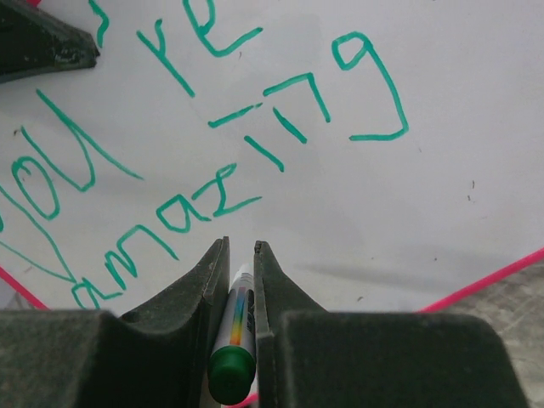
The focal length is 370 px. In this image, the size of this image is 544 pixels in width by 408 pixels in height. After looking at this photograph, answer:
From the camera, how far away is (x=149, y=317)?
0.235 feet

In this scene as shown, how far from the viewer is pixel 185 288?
9.2 centimetres

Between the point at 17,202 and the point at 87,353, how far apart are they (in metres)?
0.233

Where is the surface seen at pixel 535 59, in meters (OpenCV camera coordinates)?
(0.123, -0.068, 0.176)

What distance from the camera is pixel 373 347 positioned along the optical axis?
0.104ft

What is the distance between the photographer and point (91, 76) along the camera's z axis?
188 mm

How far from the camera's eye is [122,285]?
0.240 metres

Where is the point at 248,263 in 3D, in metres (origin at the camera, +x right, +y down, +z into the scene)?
(-0.015, 0.037, 0.227)

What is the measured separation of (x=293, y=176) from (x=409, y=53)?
0.083 m

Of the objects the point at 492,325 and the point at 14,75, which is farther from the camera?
the point at 492,325

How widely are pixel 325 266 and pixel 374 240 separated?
33 mm

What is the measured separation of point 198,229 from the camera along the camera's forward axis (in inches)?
8.70

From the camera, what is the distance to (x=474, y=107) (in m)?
0.186

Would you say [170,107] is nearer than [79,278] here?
Yes

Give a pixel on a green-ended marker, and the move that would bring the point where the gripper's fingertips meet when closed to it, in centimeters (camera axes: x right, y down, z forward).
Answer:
[235, 327], offset (0.3, 1.2, -5.9)

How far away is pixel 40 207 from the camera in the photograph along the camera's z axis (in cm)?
21.9

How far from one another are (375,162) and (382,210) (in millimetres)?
29

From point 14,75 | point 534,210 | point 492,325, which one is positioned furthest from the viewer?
point 492,325
